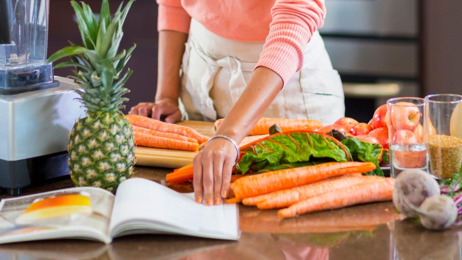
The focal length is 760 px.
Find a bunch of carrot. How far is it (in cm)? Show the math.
Position in the image: (312, 188)
Edge pixels: (230, 192), (392, 183)
Apparent span = √((392 − 230)² + (192 − 183)²) = 162 px
Physical span ≈ 28.0 cm
Distance from the camera = focal length × physical span / apparent span = 760 × 28.0 / 162 = 131.4 cm
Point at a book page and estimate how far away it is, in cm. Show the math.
Position in the image: (169, 212)
Edge pixels: (114, 203), (238, 223)
Apparent span = √((238 − 114)² + (223 − 203)²) = 126 px
Physical span ≈ 20.1 cm
Distance from the camera = focal length × physical span / apparent span = 760 × 20.1 / 126 = 121.2 cm
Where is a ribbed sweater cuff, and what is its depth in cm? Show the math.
Position in the image: (284, 50)
Edge pixels: (282, 86), (294, 24)
Apparent span = √((294 − 282)² + (86 − 24)²) = 63 px
Physical span ≈ 12.4 cm
Distance from the camera = focal length × physical span / apparent span = 760 × 12.4 / 63 = 149.6 cm
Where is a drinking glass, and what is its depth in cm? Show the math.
Position in the image: (406, 134)
Edge pixels: (405, 97), (407, 168)
Apparent span = √((407 − 405)² + (168 − 97)²) = 71 px
Physical span ≈ 12.4 cm
Distance from the camera = focal length × physical span / apparent span = 760 × 12.4 / 71 = 132.7 cm
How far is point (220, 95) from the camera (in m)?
1.94
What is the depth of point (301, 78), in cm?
190.4
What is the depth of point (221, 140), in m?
1.35
